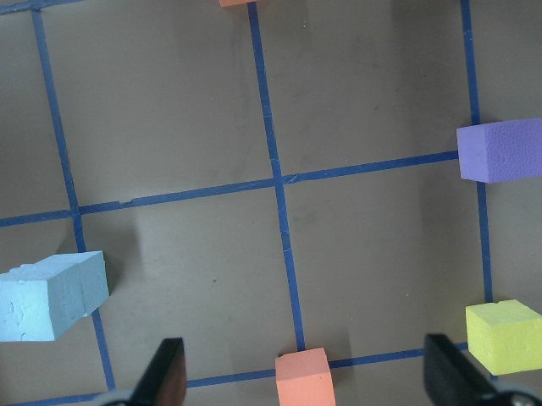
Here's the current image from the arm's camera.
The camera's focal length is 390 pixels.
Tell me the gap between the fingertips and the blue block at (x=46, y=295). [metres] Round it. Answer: 0.30
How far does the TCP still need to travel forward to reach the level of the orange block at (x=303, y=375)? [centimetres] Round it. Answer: 26
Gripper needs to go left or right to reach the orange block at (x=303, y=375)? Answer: right
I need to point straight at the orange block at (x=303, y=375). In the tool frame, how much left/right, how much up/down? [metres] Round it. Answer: 0.02 to the right, 0.16 down
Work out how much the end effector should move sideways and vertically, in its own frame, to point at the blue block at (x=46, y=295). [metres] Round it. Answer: 0.22 to the left, 0.05 down
